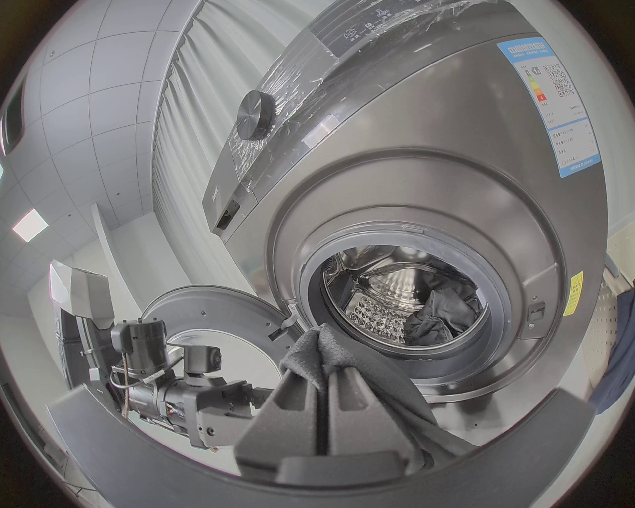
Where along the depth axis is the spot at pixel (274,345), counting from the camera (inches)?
Approx. 12.5 in.
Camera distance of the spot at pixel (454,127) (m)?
Approx. 0.085 m.
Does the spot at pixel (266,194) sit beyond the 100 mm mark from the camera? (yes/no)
Yes.
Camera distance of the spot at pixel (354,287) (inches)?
Approx. 23.9 in.
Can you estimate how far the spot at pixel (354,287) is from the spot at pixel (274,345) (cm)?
Approx. 37.0 cm.
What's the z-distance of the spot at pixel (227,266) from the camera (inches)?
Approx. 63.4 in.
